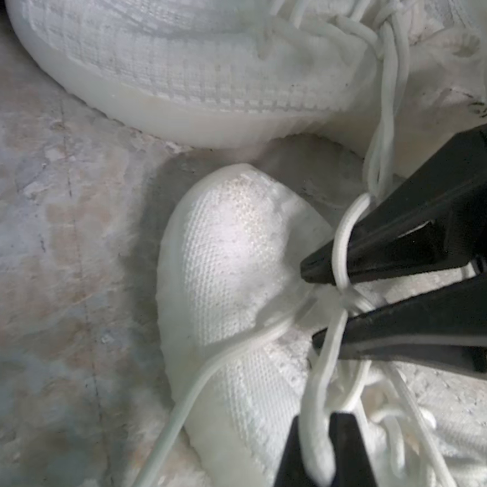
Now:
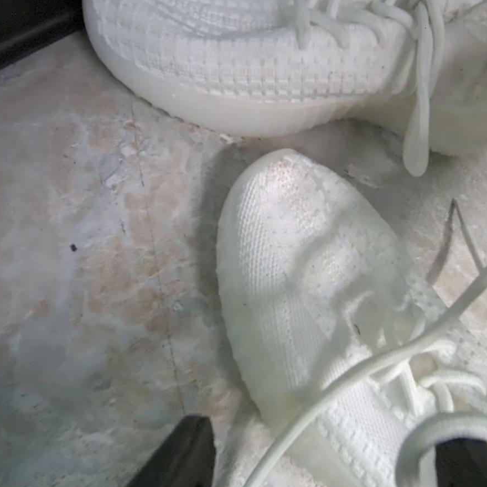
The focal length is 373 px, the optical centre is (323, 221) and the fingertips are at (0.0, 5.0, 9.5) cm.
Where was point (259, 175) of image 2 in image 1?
[212, 193]
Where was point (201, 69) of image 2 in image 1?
[146, 69]
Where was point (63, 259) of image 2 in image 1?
out of view
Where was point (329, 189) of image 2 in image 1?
[287, 211]
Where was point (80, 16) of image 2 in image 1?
out of view
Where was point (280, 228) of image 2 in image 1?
[232, 252]
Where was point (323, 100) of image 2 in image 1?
[283, 113]
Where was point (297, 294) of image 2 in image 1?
[249, 326]
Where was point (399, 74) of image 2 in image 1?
[362, 93]
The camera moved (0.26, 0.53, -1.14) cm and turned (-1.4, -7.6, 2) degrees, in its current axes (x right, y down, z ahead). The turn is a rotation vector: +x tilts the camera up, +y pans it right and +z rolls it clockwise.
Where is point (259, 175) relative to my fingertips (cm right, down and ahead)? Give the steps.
Match in image 1: (212, 193)
Lens distortion: small, but non-square pixels can throw off triangulation
Depth by eye ≈ 15.8 cm
Right of the camera = (x - centre x) · depth / focal length = (259 - 323) · 15.8 / 373 = -2.7 cm
Down from the camera = (y - centre y) · depth / focal length = (175 - 221) · 15.8 / 373 = -1.9 cm
Offset = (right, down, depth) - fingertips = (-2.7, -1.9, 15.8) - (0.0, 5.0, 9.5) = (-2.7, -6.9, 6.3) cm
Between the fingers? no
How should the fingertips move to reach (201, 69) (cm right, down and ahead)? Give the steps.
Match in image 1: (146, 69)
Lens distortion: small
Corrected for the turn = (146, 69) rotated by (1.4, 7.6, -2) degrees = (197, 72)
Shift in x = 197 - 201 = -4 px, too small to triangulate
Depth by eye ≈ 16.4 cm
Right of the camera ≈ -5.4 cm
Down from the camera ≈ -6.3 cm
Offset = (right, down, depth) - fingertips = (-5.4, -6.3, 16.4) - (0.0, 5.0, 9.5) = (-5.4, -11.3, 6.9) cm
Between the fingers? no
